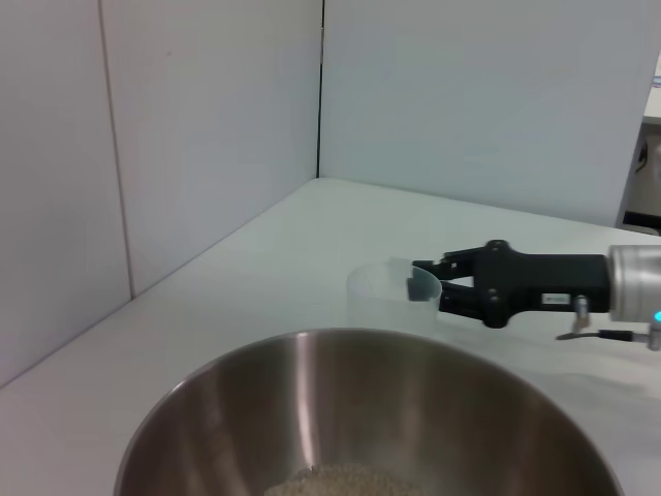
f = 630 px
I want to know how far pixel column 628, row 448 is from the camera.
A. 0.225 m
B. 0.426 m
B

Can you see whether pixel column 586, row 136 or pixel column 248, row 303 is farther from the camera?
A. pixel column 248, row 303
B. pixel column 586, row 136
B

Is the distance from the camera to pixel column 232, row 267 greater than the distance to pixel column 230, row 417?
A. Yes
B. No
A

